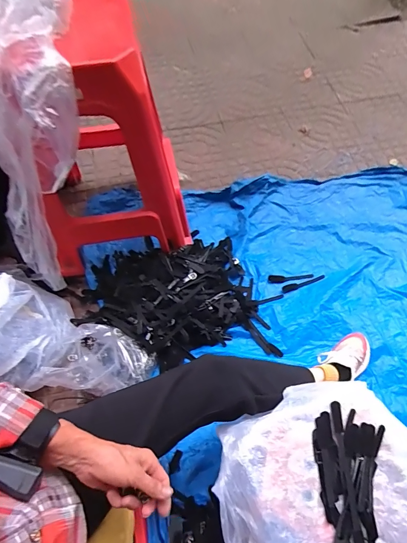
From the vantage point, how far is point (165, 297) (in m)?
0.917

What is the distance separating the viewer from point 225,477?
1.638 feet

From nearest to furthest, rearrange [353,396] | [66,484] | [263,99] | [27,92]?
[66,484], [353,396], [27,92], [263,99]

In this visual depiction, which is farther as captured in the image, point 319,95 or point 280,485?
point 319,95

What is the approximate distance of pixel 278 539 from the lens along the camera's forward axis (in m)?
0.429

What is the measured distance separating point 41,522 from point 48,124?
65.6 cm

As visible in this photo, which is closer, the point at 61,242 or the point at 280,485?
the point at 280,485

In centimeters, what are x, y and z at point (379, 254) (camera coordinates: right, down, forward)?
(57.3, -3.6, 110.5)

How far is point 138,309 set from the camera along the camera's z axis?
0.915 meters

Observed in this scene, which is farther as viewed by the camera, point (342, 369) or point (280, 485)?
point (342, 369)

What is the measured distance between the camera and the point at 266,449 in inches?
20.29

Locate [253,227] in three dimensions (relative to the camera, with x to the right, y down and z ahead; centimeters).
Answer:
(16.7, -11.6, 115.2)

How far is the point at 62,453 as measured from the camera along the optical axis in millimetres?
366

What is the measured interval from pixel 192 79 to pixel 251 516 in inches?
64.04

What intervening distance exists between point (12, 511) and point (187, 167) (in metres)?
1.258

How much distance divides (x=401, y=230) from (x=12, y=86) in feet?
3.634

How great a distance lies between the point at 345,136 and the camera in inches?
57.19

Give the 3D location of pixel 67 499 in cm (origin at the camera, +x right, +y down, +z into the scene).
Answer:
(-16.5, 27.9, 37.1)

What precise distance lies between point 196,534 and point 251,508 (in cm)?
25.5

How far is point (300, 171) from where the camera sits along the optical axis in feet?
4.453

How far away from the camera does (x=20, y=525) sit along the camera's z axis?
30.1 centimetres

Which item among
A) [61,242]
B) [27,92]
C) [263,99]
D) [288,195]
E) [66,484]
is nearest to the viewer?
[66,484]

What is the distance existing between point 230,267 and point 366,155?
780 mm
